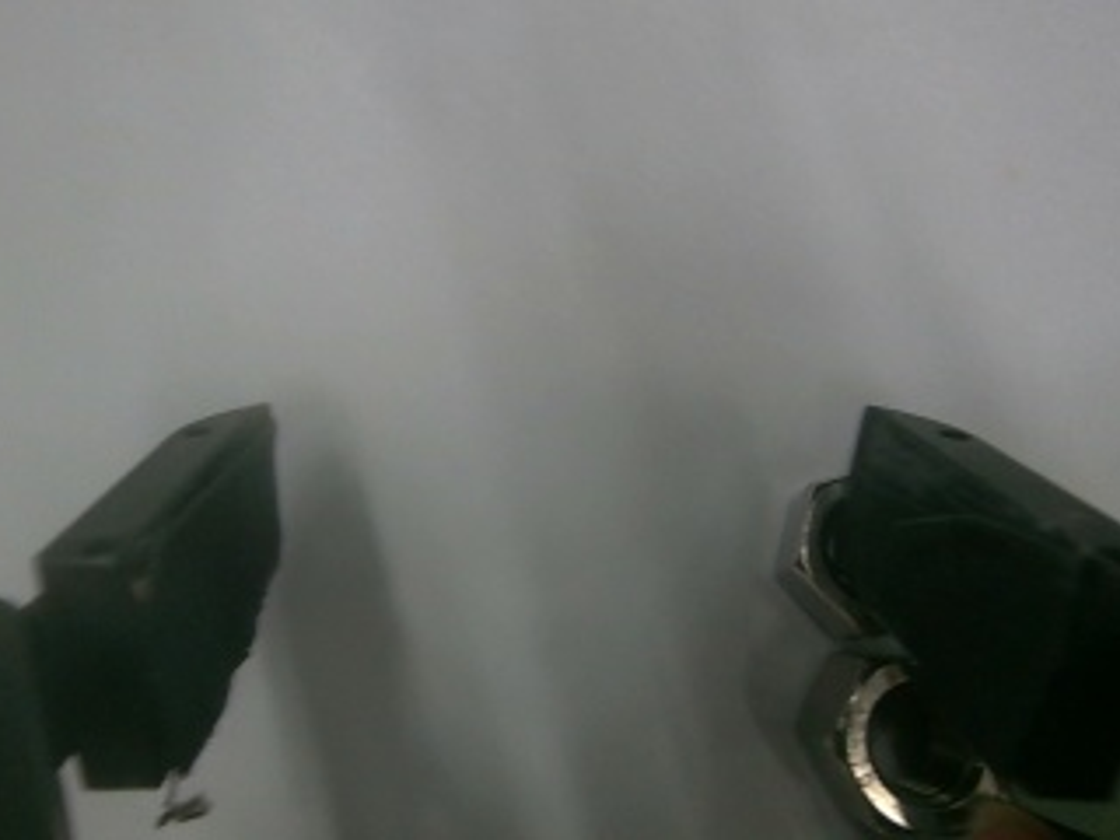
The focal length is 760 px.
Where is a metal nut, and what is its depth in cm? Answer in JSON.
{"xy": [806, 572], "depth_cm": 10.8}
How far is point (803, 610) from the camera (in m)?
0.112
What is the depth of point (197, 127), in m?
0.131
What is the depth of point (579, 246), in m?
0.125
